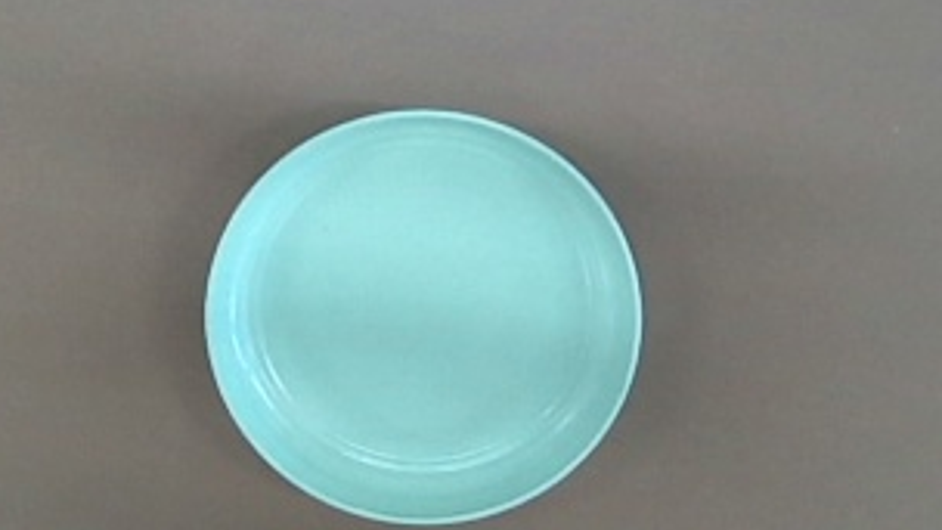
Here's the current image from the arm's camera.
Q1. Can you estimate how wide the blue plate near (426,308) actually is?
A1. It's about 19.8 centimeters across.

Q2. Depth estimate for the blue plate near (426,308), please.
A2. Roughly 56.7 centimeters from the viewpoint.

